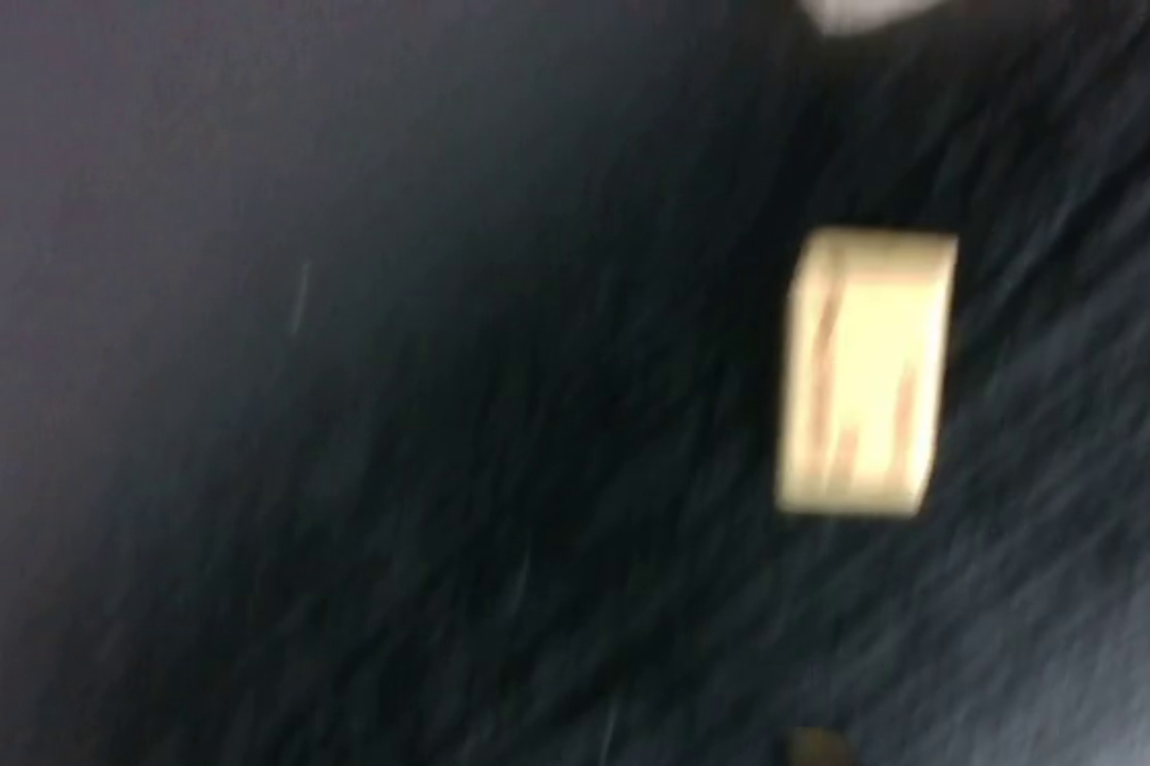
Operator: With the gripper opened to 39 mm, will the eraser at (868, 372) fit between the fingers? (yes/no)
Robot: Yes
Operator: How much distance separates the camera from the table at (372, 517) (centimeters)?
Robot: Roughly 20.3 cm
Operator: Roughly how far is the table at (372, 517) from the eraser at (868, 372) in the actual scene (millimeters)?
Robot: Roughly 82 mm
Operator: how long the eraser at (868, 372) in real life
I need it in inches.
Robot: Roughly 1.7 in
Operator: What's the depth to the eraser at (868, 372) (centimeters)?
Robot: Roughly 18.9 cm
